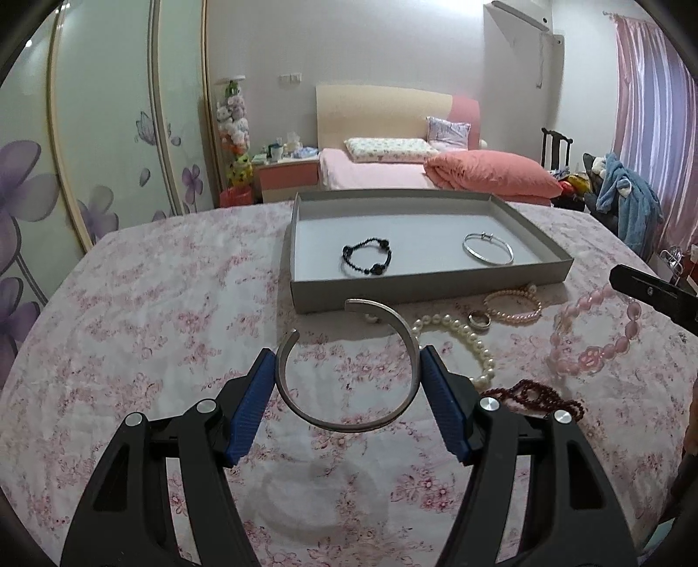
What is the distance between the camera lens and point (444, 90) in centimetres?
180.6

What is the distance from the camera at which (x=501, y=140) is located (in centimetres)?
212.6

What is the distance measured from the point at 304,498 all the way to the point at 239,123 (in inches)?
84.50

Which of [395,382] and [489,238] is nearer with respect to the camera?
[395,382]

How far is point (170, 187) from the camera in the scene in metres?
1.207

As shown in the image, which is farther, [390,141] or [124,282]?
[390,141]

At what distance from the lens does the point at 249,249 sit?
0.307 m

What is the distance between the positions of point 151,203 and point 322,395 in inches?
54.68

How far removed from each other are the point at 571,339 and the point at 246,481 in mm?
293

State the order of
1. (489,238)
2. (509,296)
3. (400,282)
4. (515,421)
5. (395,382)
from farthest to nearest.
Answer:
(489,238)
(509,296)
(400,282)
(395,382)
(515,421)

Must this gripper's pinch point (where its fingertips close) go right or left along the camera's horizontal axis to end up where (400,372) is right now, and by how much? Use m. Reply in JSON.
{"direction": "right", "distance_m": 0.037}

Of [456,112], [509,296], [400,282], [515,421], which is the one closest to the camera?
[515,421]

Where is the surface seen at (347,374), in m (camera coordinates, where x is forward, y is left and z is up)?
(0.179, 0.001, -0.063)

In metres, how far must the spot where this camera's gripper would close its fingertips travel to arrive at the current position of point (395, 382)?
0.064

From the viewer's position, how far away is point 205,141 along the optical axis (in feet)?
5.420

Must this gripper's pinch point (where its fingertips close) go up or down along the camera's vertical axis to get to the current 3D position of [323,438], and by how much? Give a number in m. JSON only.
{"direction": "down", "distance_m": 0.058}

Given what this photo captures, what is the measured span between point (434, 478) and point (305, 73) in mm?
2334

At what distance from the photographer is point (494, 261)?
28.8 centimetres

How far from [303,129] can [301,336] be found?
215.0 cm

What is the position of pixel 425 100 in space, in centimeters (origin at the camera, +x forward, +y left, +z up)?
(181.2, -64.8, 153.4)

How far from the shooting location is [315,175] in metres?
1.843

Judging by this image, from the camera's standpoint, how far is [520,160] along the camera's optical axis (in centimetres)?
115.5

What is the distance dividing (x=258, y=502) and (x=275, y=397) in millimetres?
73

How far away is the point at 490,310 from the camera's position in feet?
0.733

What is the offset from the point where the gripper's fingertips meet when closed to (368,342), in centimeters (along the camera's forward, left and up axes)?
(7.1, -1.6, -1.0)

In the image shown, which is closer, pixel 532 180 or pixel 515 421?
pixel 515 421

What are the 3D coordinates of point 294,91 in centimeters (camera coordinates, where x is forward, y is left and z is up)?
(169.1, 42.4, 150.7)
